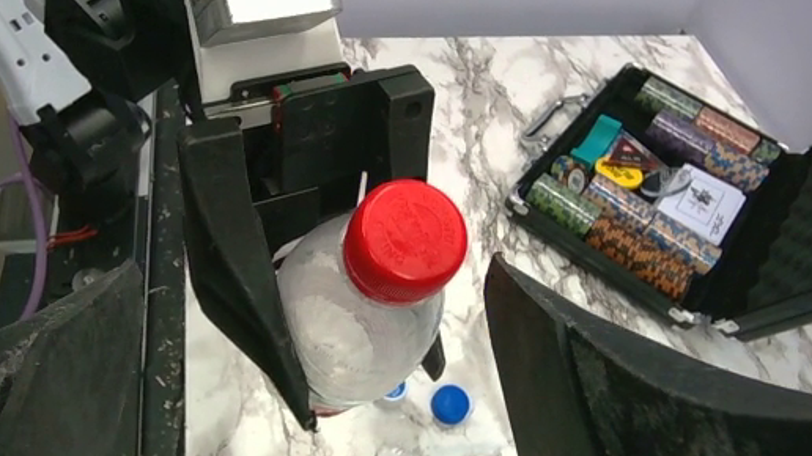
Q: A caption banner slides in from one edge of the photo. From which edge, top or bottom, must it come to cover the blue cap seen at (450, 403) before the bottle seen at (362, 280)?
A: bottom
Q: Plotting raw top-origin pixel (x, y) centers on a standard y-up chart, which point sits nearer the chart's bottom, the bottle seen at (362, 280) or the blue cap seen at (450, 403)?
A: the bottle
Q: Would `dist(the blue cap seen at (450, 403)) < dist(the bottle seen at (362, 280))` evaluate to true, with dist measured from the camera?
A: no
